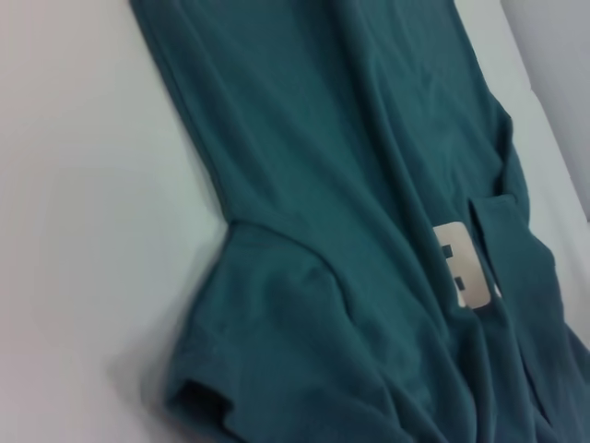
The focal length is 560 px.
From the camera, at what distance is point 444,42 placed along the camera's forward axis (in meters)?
0.55

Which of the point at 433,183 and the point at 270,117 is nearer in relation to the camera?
the point at 270,117

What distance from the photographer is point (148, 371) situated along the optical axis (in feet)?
0.57

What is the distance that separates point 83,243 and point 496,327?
25.3 centimetres

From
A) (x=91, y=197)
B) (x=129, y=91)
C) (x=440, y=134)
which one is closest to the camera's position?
(x=91, y=197)

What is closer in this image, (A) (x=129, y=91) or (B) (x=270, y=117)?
(A) (x=129, y=91)

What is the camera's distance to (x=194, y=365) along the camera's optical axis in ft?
0.58

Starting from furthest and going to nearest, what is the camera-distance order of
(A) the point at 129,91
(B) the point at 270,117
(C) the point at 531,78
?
(C) the point at 531,78, (B) the point at 270,117, (A) the point at 129,91

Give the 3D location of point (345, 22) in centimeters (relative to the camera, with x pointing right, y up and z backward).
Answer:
(3.3, 12.0, -33.3)

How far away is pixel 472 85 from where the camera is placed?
57.0 centimetres

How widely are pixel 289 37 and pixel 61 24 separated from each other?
0.14 m

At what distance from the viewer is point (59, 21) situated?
0.644ft

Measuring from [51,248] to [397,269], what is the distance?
0.20 meters

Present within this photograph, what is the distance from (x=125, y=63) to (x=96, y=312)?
99 mm

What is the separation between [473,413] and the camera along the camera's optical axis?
291mm

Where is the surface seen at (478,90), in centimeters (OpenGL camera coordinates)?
(19.2, 13.6, -57.1)

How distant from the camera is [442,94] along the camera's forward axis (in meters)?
0.48

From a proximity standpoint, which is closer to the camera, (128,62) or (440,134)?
(128,62)

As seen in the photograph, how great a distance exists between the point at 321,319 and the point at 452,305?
0.14 metres

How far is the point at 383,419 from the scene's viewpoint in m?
0.22

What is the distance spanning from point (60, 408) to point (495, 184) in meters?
0.44

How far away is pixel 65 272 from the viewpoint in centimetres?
16.4

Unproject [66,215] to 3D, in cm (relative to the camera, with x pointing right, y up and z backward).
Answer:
(-6.7, 0.3, -17.1)
